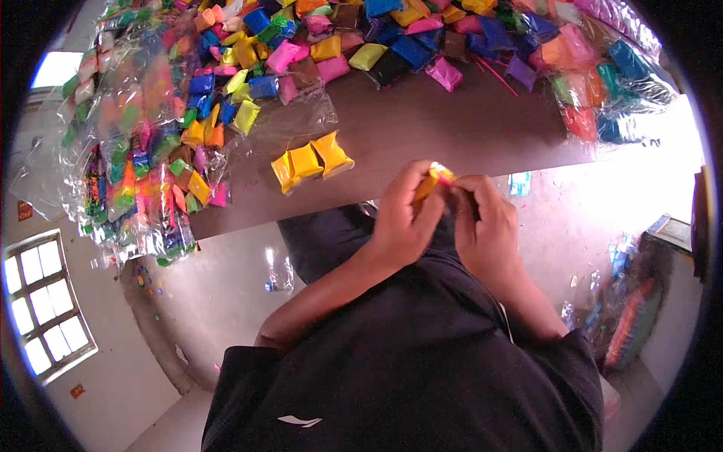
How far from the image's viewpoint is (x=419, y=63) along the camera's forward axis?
0.962 ft

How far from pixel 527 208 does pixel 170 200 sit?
131.8 centimetres

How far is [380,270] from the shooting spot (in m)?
0.289

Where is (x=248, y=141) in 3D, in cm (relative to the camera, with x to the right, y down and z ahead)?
(-20.4, -15.8, 38.3)

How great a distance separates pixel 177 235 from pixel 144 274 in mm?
2375

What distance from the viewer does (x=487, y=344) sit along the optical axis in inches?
9.58

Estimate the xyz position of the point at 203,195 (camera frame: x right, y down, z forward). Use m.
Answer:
(-0.337, -0.065, 0.424)

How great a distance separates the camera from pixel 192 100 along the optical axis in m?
0.335

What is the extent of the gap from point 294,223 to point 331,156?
0.251m

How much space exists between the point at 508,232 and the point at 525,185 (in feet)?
3.021

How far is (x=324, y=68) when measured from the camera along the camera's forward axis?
1.038 ft

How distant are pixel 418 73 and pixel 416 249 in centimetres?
27.5

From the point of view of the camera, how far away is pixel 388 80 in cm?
31.7

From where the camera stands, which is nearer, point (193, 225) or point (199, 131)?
point (199, 131)

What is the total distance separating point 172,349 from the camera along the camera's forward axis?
1738 millimetres

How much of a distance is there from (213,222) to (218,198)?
7.3 centimetres

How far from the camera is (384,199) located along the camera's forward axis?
262 millimetres

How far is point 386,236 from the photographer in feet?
0.870

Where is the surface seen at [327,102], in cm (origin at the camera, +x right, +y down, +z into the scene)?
(-4.5, -18.7, 31.8)
